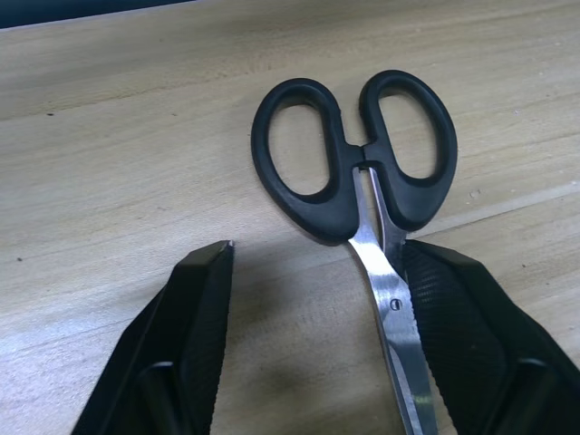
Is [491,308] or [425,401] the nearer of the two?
[491,308]

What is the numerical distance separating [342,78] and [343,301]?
78mm

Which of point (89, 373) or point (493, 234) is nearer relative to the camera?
point (89, 373)

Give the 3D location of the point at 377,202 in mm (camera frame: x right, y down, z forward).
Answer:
(29, -5, 116)

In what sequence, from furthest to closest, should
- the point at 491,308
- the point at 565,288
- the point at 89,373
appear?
the point at 565,288 → the point at 89,373 → the point at 491,308

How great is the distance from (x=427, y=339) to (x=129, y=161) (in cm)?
10.4

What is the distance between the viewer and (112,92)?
11.8 cm

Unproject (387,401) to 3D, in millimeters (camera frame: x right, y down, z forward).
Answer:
(29, 55, 106)

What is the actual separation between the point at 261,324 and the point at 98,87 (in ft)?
0.309

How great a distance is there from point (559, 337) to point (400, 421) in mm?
61

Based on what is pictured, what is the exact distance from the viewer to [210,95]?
0.397 ft

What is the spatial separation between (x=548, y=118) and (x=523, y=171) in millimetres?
27

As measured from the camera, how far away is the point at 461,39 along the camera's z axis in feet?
0.455

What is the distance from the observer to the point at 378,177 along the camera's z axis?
0.116m

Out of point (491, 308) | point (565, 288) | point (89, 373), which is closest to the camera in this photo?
point (491, 308)

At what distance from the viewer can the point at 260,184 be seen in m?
0.116

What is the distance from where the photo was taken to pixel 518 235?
0.123 meters

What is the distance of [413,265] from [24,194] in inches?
4.72

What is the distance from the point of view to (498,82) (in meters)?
0.136

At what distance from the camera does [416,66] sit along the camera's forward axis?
133 mm

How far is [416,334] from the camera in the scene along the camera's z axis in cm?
10.9

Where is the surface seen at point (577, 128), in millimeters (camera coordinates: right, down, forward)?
(111, -35, 135)
